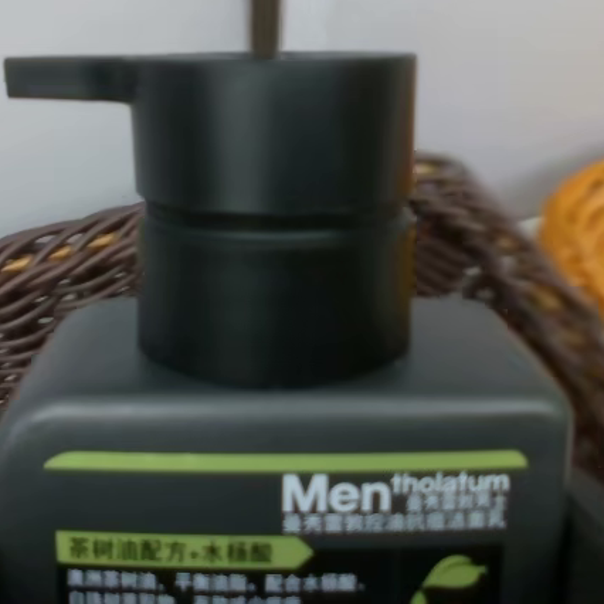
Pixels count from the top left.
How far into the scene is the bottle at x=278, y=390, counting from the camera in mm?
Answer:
96
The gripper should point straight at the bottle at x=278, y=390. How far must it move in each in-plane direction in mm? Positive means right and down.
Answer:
[+0, -26]
